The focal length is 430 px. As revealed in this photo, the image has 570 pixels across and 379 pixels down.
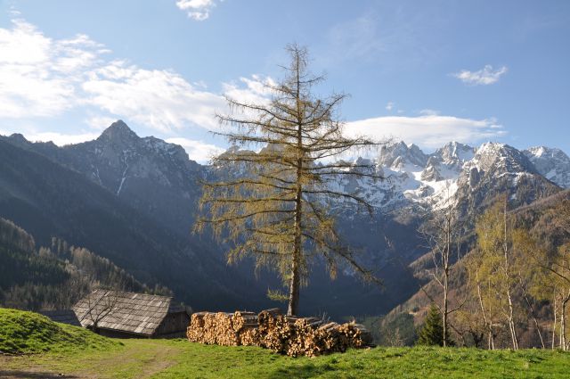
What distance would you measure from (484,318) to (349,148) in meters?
26.7

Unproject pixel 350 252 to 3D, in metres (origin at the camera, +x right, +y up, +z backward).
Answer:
(3.43, -3.31, -22.39)

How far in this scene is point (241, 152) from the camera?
22406 mm

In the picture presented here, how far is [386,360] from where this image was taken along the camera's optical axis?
16.5m

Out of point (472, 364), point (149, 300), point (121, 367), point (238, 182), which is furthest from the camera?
point (149, 300)

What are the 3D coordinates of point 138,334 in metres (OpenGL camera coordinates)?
(-15.39, -15.25, -44.88)

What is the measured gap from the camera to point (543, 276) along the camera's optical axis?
37.8m

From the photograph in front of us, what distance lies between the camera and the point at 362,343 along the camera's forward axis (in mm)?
19984

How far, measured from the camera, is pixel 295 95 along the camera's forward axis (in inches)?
898

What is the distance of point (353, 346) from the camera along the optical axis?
65.6 feet

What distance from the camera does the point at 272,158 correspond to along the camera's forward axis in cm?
2227

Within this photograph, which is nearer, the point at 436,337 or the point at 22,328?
the point at 22,328

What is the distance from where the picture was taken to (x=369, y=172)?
74.5 feet

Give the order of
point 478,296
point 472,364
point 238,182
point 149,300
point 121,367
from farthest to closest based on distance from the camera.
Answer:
point 149,300 → point 478,296 → point 238,182 → point 121,367 → point 472,364

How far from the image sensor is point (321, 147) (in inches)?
869

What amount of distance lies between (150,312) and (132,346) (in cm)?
2006

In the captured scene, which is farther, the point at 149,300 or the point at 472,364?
the point at 149,300

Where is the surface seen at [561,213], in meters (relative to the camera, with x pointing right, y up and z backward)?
(19.08, -1.66, -29.47)

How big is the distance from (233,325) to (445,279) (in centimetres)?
1251

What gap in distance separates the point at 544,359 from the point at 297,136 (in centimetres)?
1461

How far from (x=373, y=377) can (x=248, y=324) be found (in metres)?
10.9

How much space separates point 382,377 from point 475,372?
10.9 ft

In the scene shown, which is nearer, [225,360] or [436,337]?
[225,360]
